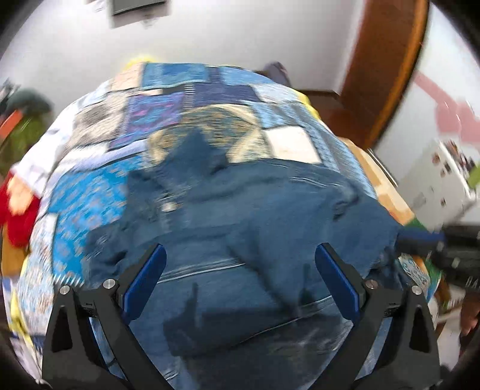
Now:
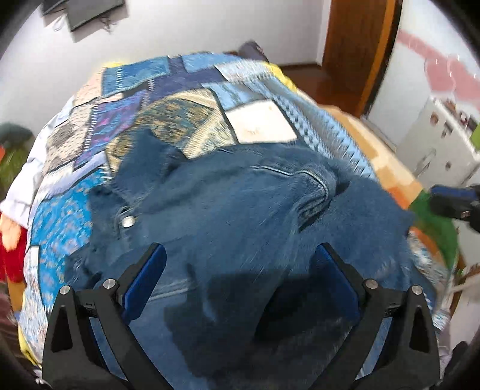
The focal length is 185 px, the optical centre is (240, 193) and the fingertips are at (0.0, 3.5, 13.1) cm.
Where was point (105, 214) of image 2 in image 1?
[143, 197]
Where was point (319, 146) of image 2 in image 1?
[336, 170]
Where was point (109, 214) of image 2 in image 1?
[147, 198]
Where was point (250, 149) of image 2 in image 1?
[288, 164]
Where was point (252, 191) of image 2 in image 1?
[291, 196]
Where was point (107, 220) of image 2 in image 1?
[144, 202]
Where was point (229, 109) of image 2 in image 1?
[268, 128]
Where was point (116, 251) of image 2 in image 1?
[149, 233]
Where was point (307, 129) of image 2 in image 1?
[328, 156]
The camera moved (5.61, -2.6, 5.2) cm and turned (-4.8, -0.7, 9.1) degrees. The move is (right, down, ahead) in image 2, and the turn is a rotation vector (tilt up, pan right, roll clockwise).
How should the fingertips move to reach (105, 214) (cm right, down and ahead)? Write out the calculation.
Same point in image 1: (143, 197)
Lens distortion: too large to triangulate
Depth by eye ≈ 23.9 cm
Right of the camera ≈ -21.8 cm
Down from the camera ≈ 3.3 cm
From the fingertips = (right, down, depth) - fingertips = (-21.8, 3.3, 23.9) - (0.0, 3.5, 13.1) = (-21.8, -0.2, 10.8) cm
Would closing now pinch that exact spot? no
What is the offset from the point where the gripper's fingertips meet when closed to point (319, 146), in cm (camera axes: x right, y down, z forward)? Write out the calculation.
Same point in image 1: (336, 170)
Lens distortion: too large to triangulate
Depth by eye ≈ 26.3 cm
Right of the camera ≈ 12.3 cm
Down from the camera ≈ -7.3 cm
From the fingertips = (right, down, depth) - fingertips = (12.3, -7.3, 26.3) - (0.0, 3.5, 13.1) = (12.3, -10.8, 13.2) cm
Would closing now pinch that exact spot? no
